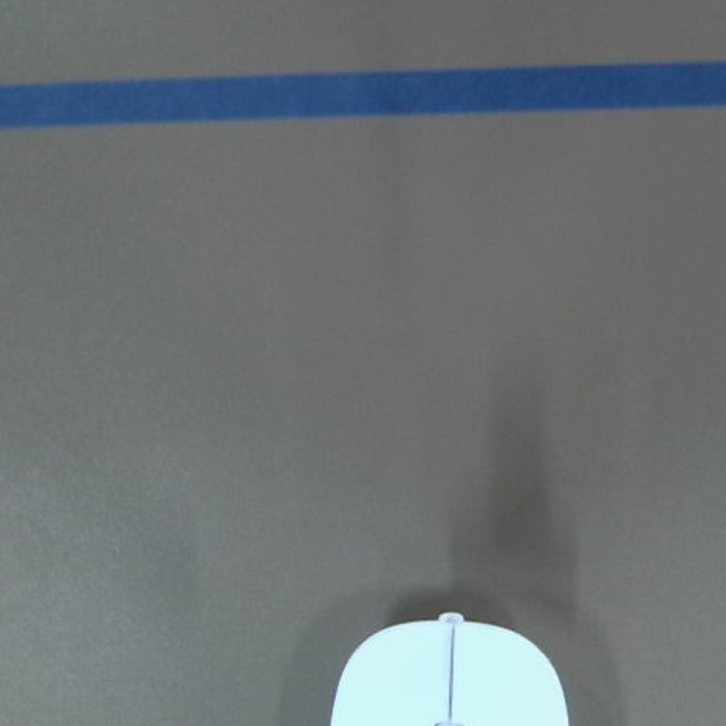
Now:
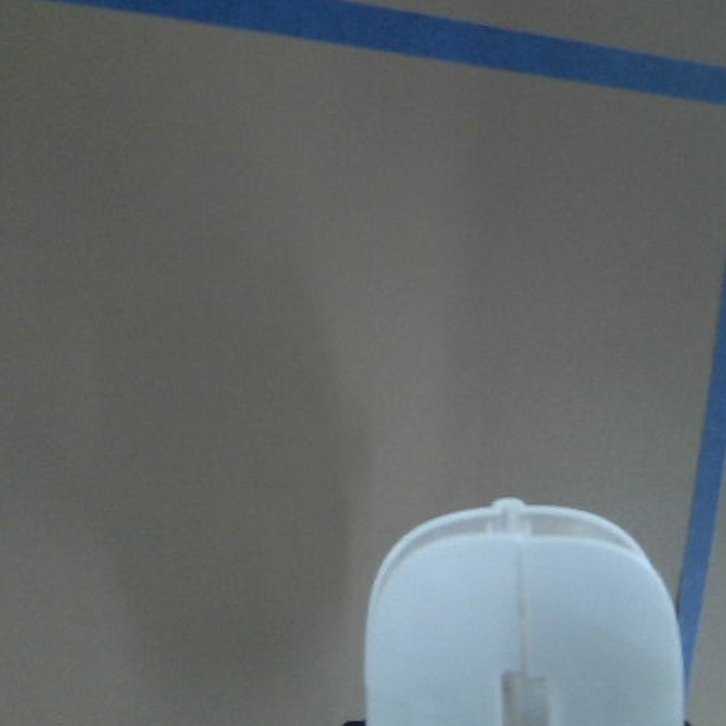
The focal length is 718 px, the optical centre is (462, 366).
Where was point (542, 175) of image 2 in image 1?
out of view
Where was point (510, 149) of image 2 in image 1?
out of view
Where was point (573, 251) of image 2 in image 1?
out of view
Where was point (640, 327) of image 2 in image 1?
out of view
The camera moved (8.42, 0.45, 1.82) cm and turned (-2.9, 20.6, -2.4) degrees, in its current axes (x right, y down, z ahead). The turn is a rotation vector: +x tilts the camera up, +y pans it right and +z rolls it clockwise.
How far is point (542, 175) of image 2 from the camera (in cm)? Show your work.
Match in image 1: out of view, so can't triangulate
Depth by eye ≈ 19.4 cm
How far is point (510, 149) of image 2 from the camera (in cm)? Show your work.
Match in image 1: out of view, so can't triangulate
Depth by eye ≈ 18.9 cm
